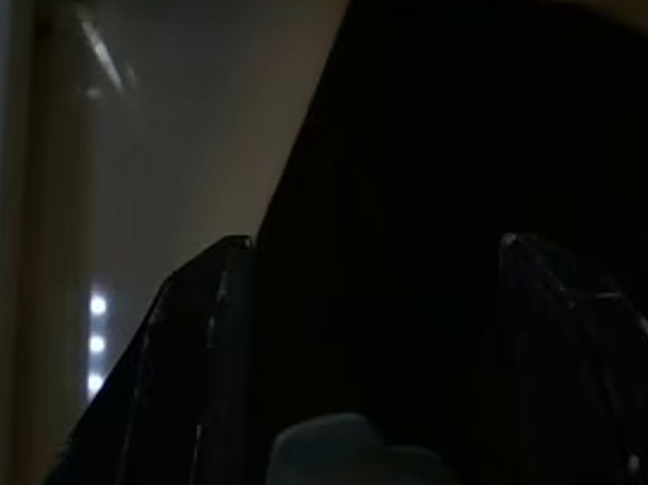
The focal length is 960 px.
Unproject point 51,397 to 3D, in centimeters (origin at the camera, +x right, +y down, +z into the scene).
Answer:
(-16.5, 9.3, 58.9)

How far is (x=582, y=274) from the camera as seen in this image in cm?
9.4

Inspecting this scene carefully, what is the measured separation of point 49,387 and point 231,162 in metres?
0.179

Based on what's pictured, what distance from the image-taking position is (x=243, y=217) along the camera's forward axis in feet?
2.028

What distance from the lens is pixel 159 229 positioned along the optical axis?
613 mm

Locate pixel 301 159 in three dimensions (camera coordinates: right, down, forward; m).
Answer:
(-0.015, -0.054, 0.626)

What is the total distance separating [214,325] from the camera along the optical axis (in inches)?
3.45

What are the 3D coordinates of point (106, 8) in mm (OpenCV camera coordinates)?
(-145, -156, 629)

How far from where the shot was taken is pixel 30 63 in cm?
58.9

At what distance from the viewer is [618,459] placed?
0.245ft

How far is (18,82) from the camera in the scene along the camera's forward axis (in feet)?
1.852

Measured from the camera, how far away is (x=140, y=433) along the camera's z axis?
0.076 metres

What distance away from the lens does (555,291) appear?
9.2cm
